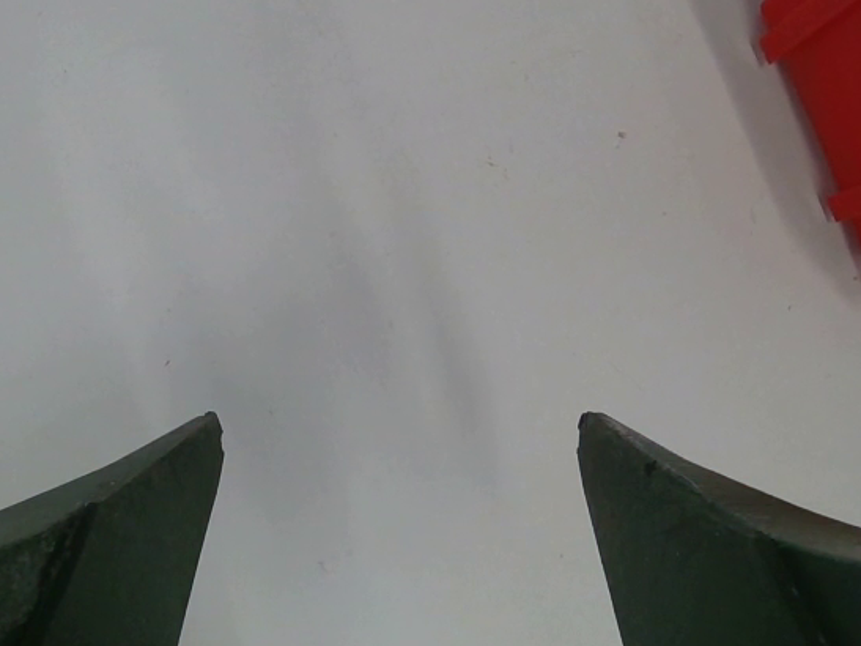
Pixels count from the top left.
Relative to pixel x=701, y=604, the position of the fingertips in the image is higher.
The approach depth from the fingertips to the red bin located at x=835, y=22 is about 213 mm.
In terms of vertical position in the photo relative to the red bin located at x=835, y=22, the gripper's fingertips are further down.
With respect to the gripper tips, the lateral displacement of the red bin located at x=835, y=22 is 200 mm to the right.
